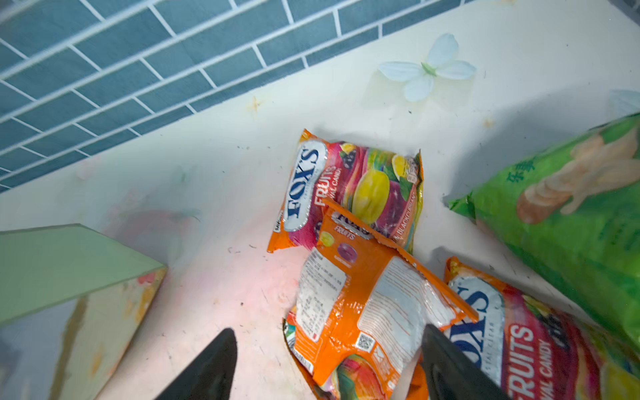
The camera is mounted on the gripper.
Lining the jaws up with the green packet at (x=571, y=214) requires a translation of fourteen centimetres to the right and three centimetres up.
To line up with the orange packet at (x=363, y=304), the gripper must shift right.
To line up with the fruit-candy packet at (x=349, y=193), the gripper must shift right.
